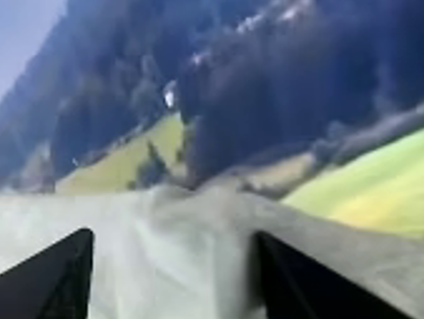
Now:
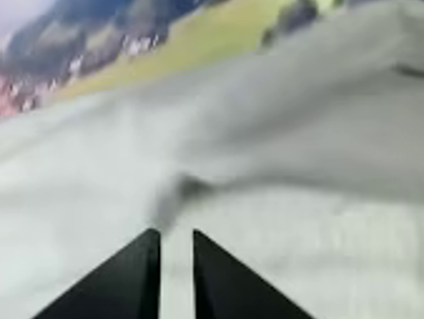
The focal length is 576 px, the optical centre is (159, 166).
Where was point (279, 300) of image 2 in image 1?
on the gripper
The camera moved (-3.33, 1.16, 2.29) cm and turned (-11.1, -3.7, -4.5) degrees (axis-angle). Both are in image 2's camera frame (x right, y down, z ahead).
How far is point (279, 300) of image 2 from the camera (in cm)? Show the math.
Match in image 1: it moves with the camera, so can't triangulate
Estimated depth ~ 15.9 cm
